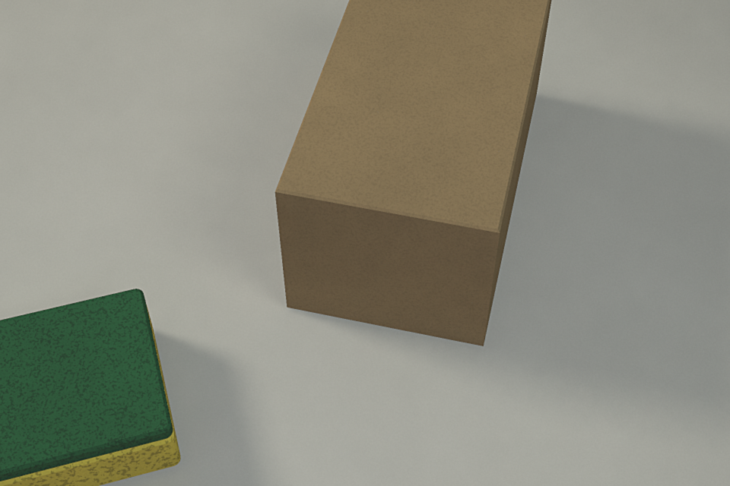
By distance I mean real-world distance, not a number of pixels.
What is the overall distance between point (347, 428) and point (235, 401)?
41 mm

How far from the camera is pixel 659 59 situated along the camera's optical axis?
1.657 ft

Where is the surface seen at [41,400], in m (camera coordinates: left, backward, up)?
(0.106, -0.367, -0.052)

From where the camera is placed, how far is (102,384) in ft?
1.22

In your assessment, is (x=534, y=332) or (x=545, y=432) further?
(x=534, y=332)

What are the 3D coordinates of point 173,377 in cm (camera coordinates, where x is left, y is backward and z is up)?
(6.9, -40.2, -4.9)

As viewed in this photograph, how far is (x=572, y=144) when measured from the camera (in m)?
0.47

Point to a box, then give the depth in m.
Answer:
(411, 163), 0.375 m

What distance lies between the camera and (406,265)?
382 mm

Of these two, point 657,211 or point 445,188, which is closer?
point 445,188

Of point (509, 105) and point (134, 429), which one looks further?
point (509, 105)

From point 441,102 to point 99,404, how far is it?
155 mm

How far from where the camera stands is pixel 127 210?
0.45 metres

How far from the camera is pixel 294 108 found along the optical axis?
0.49 m

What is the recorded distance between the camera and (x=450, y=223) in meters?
0.36

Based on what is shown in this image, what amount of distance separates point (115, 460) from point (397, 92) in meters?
0.16

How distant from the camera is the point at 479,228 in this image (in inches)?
14.09

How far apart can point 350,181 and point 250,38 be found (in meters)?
0.17
